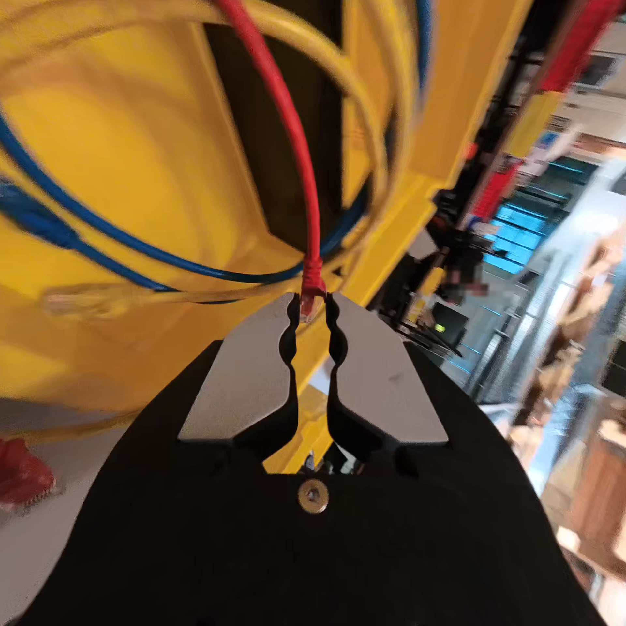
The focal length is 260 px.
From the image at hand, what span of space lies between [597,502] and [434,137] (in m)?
4.550

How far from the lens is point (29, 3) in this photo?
78 mm

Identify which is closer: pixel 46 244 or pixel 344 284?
pixel 46 244

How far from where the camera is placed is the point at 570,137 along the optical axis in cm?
161.6

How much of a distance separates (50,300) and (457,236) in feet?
12.345

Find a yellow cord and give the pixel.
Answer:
(338, 64)

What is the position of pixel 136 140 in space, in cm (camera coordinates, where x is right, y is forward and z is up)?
(-7.8, 11.7, 7.6)

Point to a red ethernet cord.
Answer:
(291, 111)

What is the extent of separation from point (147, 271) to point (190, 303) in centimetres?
4.5

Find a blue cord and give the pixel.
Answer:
(101, 223)

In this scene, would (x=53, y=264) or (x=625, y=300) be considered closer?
(x=53, y=264)

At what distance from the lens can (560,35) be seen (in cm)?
90.9

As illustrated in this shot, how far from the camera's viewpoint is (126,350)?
6.22 inches

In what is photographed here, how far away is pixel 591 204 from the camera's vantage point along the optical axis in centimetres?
497.3

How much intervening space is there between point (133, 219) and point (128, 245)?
0.015m

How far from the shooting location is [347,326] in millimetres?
103

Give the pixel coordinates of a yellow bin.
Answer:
(118, 152)

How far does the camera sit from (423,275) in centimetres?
302.1

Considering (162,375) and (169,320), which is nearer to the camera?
(162,375)

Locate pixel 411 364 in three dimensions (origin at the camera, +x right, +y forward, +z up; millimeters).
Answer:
(32, 85, -17)

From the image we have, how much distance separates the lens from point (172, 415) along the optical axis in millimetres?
69
